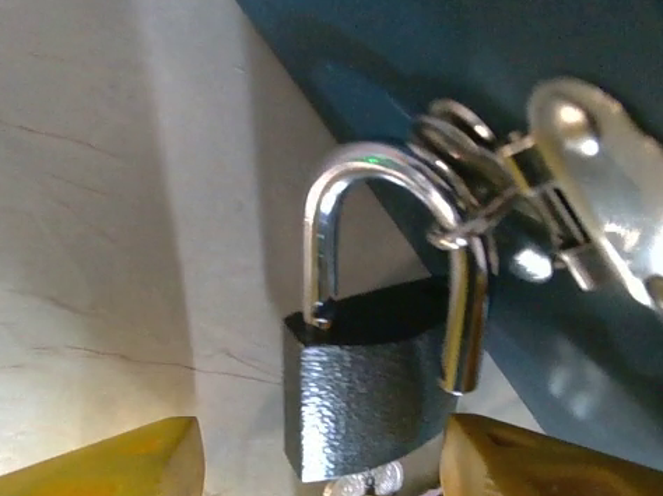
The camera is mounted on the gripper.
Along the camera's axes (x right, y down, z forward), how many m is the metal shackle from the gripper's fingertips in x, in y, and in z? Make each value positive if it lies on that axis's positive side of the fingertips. [0.005, -0.045, -0.024]
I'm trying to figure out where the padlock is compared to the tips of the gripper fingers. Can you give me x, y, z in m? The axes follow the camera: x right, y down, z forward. [0.008, -0.017, -0.012]
